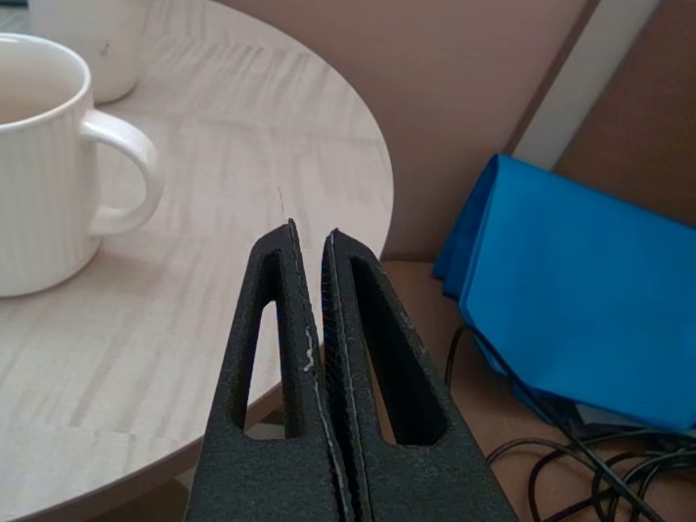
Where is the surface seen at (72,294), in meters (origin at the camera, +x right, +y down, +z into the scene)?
(-0.135, 0.016, 0.293)

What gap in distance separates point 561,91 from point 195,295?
20.81 inches

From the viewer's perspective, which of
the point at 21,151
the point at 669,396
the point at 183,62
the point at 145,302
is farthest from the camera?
the point at 669,396

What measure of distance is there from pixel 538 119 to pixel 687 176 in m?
0.16

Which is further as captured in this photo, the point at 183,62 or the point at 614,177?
the point at 614,177

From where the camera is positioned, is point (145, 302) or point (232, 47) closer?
point (145, 302)

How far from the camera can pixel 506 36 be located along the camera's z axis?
0.68 m

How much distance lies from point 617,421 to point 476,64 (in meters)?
0.39

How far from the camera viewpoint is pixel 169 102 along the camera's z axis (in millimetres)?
429

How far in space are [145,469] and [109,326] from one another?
0.08 m

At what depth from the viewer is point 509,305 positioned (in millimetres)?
643

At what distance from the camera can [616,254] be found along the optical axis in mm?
672

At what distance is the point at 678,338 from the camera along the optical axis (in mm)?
647

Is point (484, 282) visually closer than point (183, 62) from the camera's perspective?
No

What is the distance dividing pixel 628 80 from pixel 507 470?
40.1cm

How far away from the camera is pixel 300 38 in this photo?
26.49 inches

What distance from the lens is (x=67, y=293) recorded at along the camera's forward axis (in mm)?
294

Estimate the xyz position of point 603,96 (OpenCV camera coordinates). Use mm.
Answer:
(261, -171, 690)

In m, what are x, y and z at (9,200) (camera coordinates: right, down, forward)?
(-0.138, -0.025, 0.241)

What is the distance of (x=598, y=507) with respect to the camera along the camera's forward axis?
58.3cm

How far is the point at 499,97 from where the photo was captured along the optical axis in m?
0.73

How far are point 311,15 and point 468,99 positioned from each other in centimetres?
20.3

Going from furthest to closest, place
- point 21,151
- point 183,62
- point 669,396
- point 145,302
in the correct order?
point 669,396 → point 183,62 → point 145,302 → point 21,151
